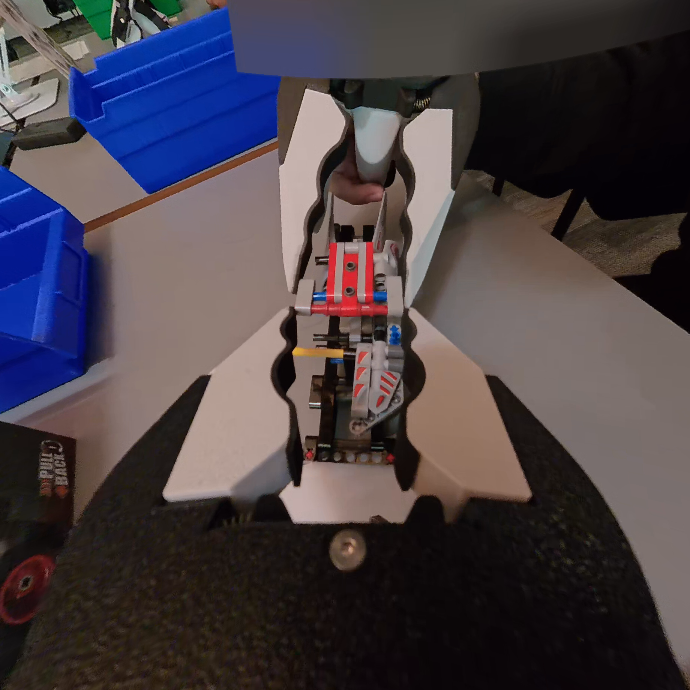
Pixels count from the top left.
What depth does the camera see point (69, 495) at (centimetres)?
22.2 centimetres
Is the camera closer to point (584, 381) than to point (375, 612)?
nope
Report the depth value at point (97, 77). [centimetres]
44.9 centimetres
Camera distance of point (276, 389) (centimetres)?
8.8 centimetres
What's the distance from my viewpoint to point (654, 83) (centimetres)?
21.5 centimetres
Give me the range from the camera to point (132, 234). [centimetres]
38.0 centimetres
Give me the direct distance from point (276, 389) to point (375, 612). [centimetres]
5.7 centimetres
what's the real distance point (69, 495) to point (132, 234)
[centimetres]
29.9 centimetres
